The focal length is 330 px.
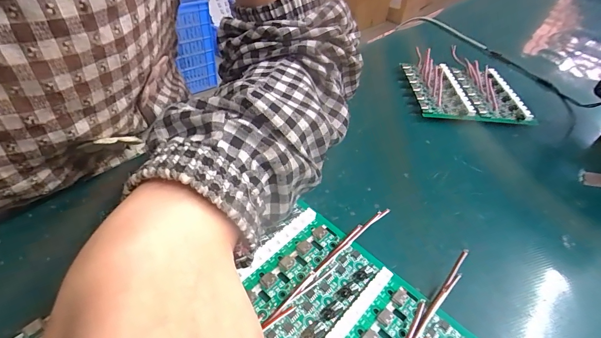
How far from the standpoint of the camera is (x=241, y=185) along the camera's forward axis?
0.159m

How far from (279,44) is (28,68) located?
0.498 feet

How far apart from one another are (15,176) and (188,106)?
0.103 meters

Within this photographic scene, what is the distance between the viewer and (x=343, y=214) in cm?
24.1

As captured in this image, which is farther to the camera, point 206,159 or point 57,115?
point 57,115

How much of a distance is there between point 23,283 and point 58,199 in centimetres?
5.9

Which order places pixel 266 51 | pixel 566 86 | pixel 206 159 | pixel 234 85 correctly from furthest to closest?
pixel 566 86, pixel 266 51, pixel 234 85, pixel 206 159

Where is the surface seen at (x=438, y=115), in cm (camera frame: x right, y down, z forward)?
(14.0, -5.4, 33.0)

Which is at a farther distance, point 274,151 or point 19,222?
point 19,222

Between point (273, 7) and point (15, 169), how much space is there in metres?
0.191

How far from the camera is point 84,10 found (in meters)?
0.155

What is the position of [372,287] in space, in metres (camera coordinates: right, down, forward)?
(0.043, 0.071, 0.196)

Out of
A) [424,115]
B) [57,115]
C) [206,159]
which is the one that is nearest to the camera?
[206,159]

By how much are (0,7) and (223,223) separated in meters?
0.131

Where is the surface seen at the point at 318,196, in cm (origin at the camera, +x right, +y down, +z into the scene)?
(1.4, 2.1, 25.3)

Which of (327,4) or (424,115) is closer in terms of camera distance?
(327,4)

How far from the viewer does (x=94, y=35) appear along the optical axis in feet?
0.536

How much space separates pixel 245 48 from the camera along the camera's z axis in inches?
9.79

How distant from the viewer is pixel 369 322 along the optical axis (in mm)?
186

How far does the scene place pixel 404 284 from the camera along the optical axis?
0.204 metres

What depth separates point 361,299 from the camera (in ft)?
0.622

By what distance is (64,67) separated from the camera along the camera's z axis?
0.524ft

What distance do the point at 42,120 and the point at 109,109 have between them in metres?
0.036
